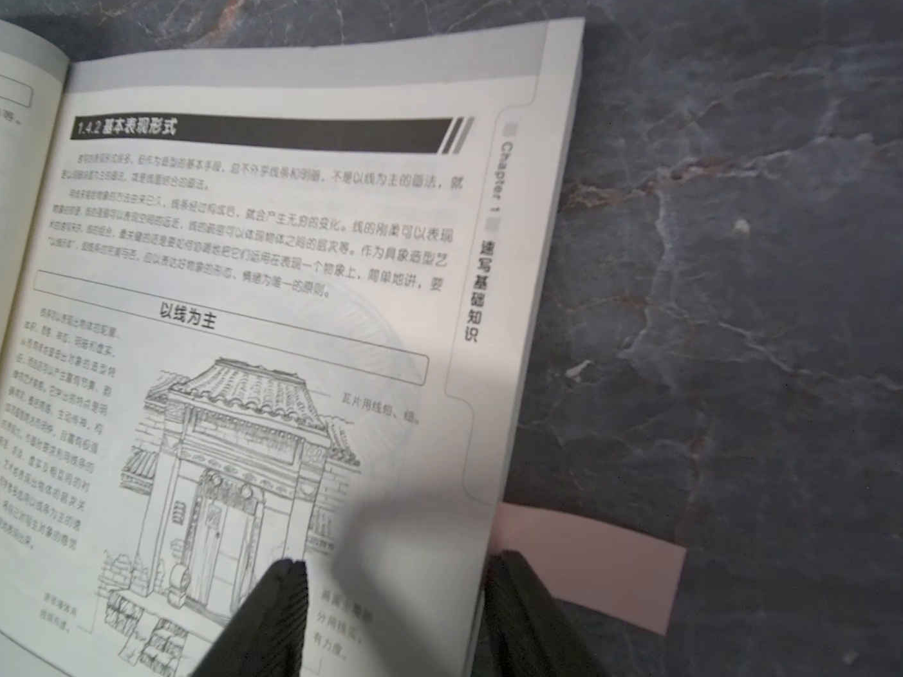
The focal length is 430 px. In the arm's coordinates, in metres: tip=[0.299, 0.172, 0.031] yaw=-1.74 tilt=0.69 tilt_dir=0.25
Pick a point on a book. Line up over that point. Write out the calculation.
Book: at (257, 273)
Spot straight below the gripper: (413, 578)
Error right in the picture ≈ -0.045 m
Error up in the picture ≈ 0.073 m
Picture right, in the arm's axes = (cos(yaw), sin(yaw)) = (cos(-1.74), sin(-1.74)) = (-0.168, -0.986)
Picture up, in the arm's axes = (-sin(yaw), cos(yaw)) = (0.986, -0.168)
Move = error right × picture right + error up × picture up = -0.045 × (-0.168, -0.986) + 0.073 × (0.986, -0.168) = (0.080, 0.032) m
Target = tip + move = (0.299, 0.172) + (0.080, 0.032) = (0.379, 0.204) m
Length of the move = √(0.080² + 0.032²) = 0.086 m
Lined up to begin with (within 0.02 m)? 0.086 ≥ 0.02, so no
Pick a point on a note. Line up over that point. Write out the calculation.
Note: at (600, 566)
Spot straight below the gripper: (413, 578)
Error right in the picture ≈ 0.043 m
Error up in the picture ≈ 0.003 m
Picture right, in the arm's axes = (cos(yaw), sin(yaw)) = (cos(-1.74), sin(-1.74)) = (-0.168, -0.986)
Picture up, in the arm's axes = (-sin(yaw), cos(yaw)) = (0.986, -0.168)
Move = error right × picture right + error up × picture up = 0.043 × (-0.168, -0.986) + 0.003 × (0.986, -0.168) = (-0.004, -0.043) m
Target = tip + move = (0.299, 0.172) + (-0.004, -0.043) = (0.295, 0.129) m
Length of the move = √((-0.004)² + (-0.043)²) = 0.043 m
Lined up to begin with (within 0.02 m)? 0.043 ≥ 0.02, so no
